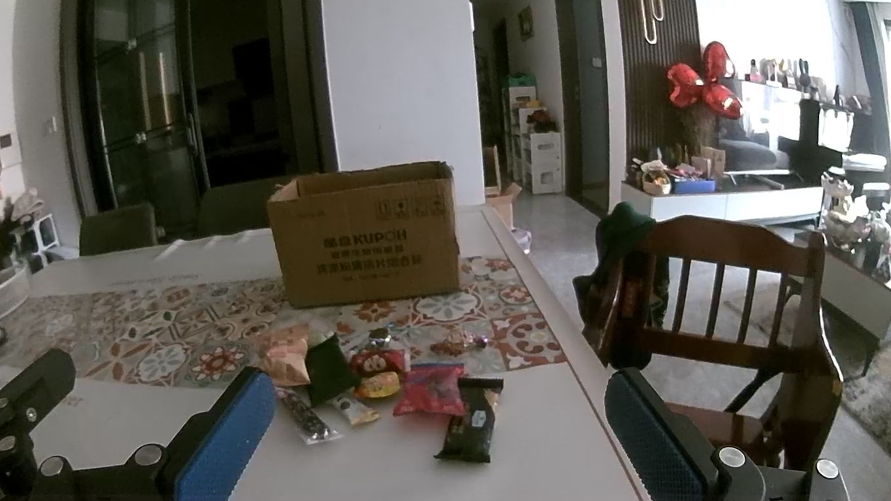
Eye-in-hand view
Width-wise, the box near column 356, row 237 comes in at 8.9 inches.
